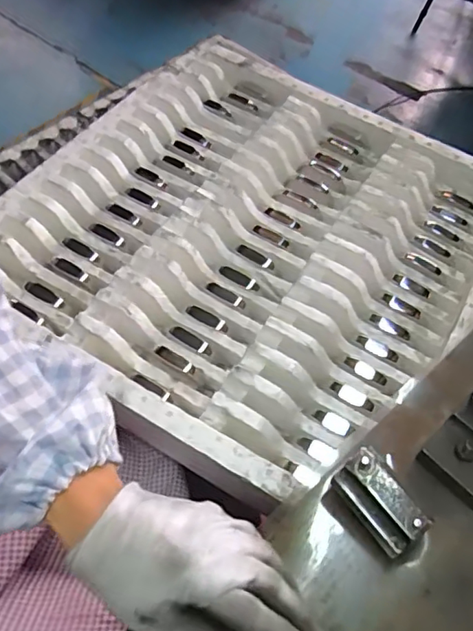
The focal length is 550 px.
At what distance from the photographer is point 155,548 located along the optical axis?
318mm

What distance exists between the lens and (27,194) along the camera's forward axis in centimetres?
66.4

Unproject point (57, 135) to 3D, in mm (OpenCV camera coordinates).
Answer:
(-273, -279, 859)

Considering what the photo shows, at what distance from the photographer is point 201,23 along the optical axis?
232.8 centimetres

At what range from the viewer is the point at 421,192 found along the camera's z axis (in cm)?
71.8

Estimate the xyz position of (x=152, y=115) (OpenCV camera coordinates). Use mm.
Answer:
(-113, -276, 755)

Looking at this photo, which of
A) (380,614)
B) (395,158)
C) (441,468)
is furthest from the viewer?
(395,158)

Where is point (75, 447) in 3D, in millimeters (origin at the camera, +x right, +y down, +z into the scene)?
(-99, 81, 350)

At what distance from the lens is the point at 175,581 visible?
1.017 feet

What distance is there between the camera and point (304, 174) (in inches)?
29.59

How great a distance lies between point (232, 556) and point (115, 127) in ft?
1.921

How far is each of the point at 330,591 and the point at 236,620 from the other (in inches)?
4.39

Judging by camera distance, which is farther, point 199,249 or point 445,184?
point 445,184

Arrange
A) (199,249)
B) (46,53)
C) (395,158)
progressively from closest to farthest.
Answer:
(199,249) → (395,158) → (46,53)

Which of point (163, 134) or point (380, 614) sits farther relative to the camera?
point (163, 134)

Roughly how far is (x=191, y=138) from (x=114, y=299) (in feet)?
0.988

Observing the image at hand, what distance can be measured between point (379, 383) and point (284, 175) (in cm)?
31.8

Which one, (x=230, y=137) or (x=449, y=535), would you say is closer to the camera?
(x=449, y=535)

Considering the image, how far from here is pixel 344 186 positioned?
0.751m

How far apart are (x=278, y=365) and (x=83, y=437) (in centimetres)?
24.5

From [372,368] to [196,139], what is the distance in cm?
40.9

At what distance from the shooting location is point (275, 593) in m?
0.327

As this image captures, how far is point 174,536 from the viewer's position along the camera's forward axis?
1.070 ft
